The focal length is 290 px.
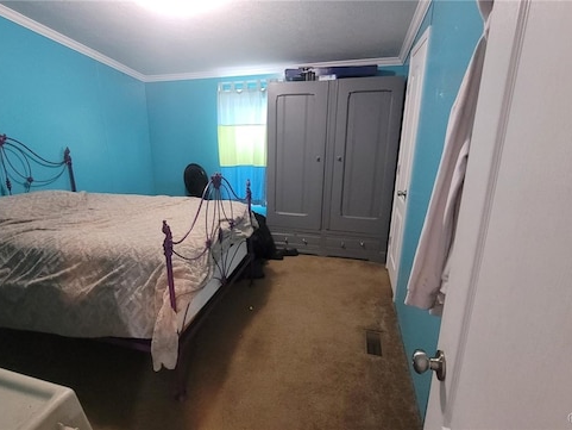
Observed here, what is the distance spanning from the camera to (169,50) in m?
2.92

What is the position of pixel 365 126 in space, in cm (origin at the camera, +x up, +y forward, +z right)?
(94, 316, 82)

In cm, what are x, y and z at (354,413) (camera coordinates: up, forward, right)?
(-102, 152, 34)

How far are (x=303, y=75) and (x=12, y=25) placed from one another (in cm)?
269

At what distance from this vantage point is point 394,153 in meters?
3.16

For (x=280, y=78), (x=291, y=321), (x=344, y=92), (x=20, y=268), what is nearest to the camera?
(x=20, y=268)

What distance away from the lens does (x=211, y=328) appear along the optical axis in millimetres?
2084

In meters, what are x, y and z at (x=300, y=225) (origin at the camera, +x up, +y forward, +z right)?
(-0.13, 3.50, 0.14)

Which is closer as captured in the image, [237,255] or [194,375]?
[194,375]

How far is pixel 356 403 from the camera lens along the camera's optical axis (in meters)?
1.58

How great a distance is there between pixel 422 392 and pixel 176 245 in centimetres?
145

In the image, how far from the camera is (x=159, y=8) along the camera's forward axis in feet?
6.69

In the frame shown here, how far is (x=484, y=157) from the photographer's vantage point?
1.84 ft

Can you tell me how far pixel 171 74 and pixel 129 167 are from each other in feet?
4.70

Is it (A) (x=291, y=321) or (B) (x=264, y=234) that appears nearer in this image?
(A) (x=291, y=321)

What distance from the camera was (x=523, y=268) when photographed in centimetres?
44

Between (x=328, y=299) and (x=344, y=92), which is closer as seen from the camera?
(x=328, y=299)

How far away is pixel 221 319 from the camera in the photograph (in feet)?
7.20

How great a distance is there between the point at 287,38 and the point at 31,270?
2.80 m

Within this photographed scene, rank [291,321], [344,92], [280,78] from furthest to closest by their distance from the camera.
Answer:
[280,78], [344,92], [291,321]

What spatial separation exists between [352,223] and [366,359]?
1.70m

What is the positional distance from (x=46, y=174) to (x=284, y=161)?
244cm

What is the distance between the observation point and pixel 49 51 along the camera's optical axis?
7.80ft
